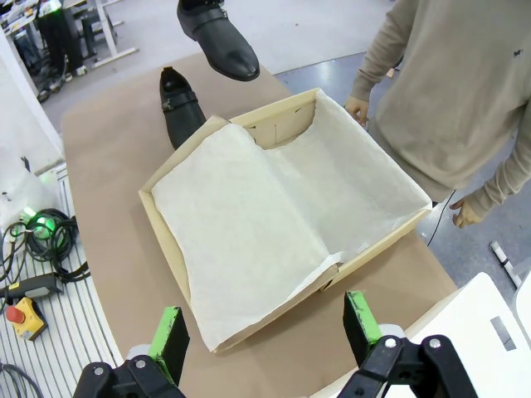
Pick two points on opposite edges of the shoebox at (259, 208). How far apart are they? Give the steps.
Real size ≈ 41.9 cm
Opposite edges: (168, 264), (372, 140)
Size in pixels = sqrt((372 - 168)^2 + (264 - 140)^2) = 239 px
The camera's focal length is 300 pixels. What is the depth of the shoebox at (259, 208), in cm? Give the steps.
Distance from the camera = focal length * real size / size in pixels = 300 * 41.9 / 239 = 52.6 cm
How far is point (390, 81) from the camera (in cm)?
238.9
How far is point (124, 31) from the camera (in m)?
2.808
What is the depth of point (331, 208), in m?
0.584
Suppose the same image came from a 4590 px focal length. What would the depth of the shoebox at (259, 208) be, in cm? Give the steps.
Distance from the camera = focal length * real size / size in pixels = 4590 * 41.9 / 239 = 804.7 cm
